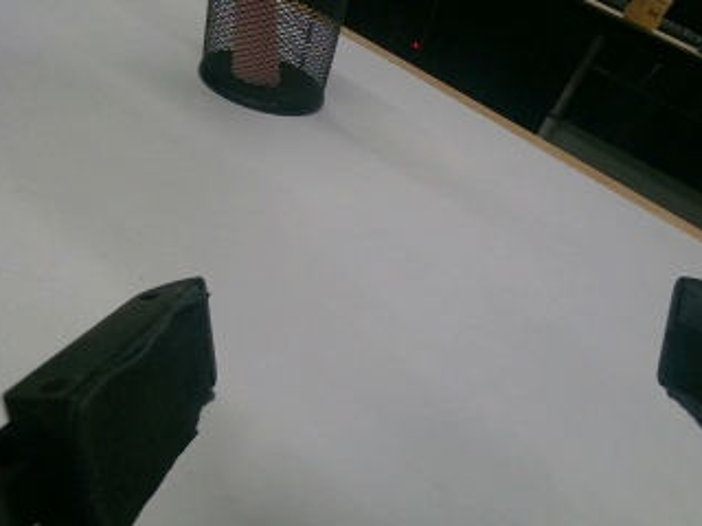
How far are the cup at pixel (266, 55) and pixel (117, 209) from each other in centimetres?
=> Around 13.9 centimetres.
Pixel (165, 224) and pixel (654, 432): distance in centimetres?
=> Around 22.4 centimetres.
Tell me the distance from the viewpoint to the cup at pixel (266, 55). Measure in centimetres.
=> Around 28.7 centimetres.
